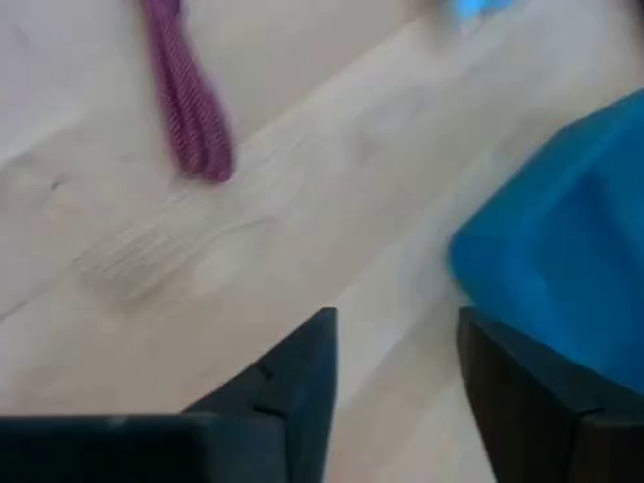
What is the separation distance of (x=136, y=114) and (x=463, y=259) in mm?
189

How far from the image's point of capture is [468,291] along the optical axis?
272 millimetres

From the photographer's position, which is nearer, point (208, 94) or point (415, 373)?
point (208, 94)

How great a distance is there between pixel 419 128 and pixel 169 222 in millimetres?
156

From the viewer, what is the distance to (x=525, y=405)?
0.228 ft

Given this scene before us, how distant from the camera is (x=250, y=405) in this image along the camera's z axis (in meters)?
0.062

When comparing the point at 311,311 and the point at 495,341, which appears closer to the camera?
the point at 495,341

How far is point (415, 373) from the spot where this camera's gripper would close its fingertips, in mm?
163

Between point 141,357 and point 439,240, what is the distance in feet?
0.577

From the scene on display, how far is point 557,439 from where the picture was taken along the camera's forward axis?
0.198 ft

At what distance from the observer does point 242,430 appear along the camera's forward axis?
0.046 metres

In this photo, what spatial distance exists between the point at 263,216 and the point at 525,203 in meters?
0.147

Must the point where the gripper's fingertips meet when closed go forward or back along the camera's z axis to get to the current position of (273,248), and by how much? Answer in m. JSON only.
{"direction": "forward", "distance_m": 0.117}

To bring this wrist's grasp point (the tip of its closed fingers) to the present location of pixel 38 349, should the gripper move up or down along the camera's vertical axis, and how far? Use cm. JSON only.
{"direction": "down", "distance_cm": 2.4}

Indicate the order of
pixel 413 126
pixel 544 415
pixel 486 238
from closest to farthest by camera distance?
1. pixel 544 415
2. pixel 486 238
3. pixel 413 126

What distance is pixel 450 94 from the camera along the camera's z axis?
27.7 cm

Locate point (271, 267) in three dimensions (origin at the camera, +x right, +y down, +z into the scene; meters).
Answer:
(-0.025, 0.013, 0.224)

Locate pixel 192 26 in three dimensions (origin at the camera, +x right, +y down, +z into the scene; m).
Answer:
(-0.062, -0.103, 0.213)

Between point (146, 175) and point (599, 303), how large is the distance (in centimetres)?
33.3

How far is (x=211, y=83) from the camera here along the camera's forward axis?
8.49 inches

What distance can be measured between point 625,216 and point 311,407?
1.220 ft

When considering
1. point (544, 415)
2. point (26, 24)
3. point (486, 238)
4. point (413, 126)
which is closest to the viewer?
point (544, 415)

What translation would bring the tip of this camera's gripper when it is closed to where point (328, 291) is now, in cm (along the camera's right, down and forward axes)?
(-1.5, 0.7, 12.8)

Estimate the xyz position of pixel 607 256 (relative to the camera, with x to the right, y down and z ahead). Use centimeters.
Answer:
(23.1, 1.2, 33.3)

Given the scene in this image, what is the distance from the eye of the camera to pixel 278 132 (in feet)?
0.750

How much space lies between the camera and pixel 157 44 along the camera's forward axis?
0.668 ft
